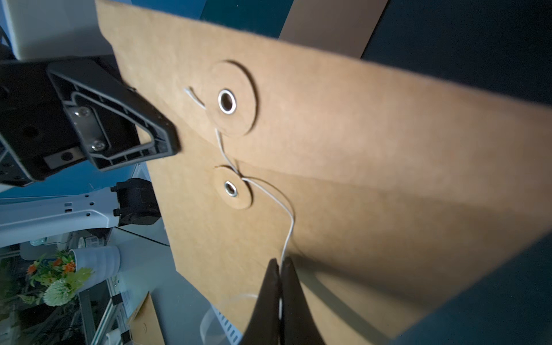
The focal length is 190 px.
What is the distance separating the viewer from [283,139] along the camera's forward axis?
0.210 ft

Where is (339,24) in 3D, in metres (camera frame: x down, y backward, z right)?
(-0.212, -0.321, 0.105)

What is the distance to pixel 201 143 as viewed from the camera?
9.5cm

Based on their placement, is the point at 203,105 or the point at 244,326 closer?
the point at 203,105

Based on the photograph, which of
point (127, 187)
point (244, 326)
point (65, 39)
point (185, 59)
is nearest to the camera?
point (185, 59)

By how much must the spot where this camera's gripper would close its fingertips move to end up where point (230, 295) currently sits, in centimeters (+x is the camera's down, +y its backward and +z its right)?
(5.4, -6.7, -3.9)

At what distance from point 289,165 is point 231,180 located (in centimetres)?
3.5

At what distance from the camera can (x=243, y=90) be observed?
0.208 ft

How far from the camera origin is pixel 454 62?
237mm

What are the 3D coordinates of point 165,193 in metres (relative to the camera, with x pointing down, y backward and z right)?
(0.023, -0.148, -0.085)

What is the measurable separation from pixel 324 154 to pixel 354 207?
18 millimetres

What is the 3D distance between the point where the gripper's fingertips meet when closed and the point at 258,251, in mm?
16

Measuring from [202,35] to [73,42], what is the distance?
0.11 meters

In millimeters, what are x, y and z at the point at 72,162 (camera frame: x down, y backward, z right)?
(1, -137, -145)

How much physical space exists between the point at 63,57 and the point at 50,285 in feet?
2.64

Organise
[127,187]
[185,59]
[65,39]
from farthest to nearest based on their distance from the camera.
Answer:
1. [127,187]
2. [65,39]
3. [185,59]

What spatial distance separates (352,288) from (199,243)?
0.387 ft

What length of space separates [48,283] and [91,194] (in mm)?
477

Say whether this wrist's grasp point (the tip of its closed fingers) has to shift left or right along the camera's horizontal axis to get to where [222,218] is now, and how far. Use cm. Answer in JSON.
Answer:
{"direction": "left", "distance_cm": 3.2}

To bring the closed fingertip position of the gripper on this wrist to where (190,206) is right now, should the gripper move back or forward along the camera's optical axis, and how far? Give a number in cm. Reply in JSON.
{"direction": "forward", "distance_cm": 3.7}

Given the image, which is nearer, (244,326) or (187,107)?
(187,107)

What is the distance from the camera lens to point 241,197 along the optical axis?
9.2cm

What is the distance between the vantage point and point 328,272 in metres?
0.08

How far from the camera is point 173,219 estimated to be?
0.526 feet

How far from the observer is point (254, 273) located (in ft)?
0.40

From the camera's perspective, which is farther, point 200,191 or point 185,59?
point 200,191

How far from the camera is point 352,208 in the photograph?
6.1cm
